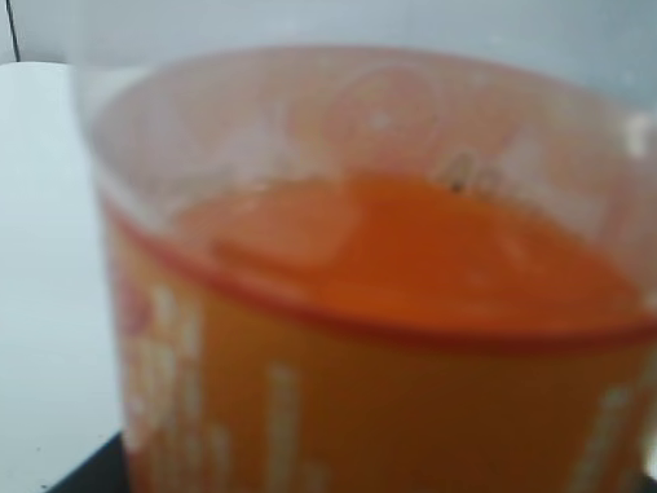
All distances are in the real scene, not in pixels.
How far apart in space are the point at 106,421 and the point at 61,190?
8.27 inches

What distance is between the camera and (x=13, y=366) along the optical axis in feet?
0.826

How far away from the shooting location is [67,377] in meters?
0.248

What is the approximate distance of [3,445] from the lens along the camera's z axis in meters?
0.218

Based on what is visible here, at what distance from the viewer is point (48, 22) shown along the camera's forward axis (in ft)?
2.187

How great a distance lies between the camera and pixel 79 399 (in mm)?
238

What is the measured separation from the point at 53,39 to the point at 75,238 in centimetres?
42.2

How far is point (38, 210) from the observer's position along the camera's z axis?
370 mm

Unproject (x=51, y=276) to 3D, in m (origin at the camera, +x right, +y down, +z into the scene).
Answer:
(-0.134, 0.014, 0.310)

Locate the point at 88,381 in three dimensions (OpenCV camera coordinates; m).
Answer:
(-0.091, 0.051, 0.246)

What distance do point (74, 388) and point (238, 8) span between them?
0.351m

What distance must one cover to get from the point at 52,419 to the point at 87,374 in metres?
0.024

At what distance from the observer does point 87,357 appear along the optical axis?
25.9 cm

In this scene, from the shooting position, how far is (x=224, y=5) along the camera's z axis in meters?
0.499

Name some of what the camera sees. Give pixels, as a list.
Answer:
- bottle (401, 335)
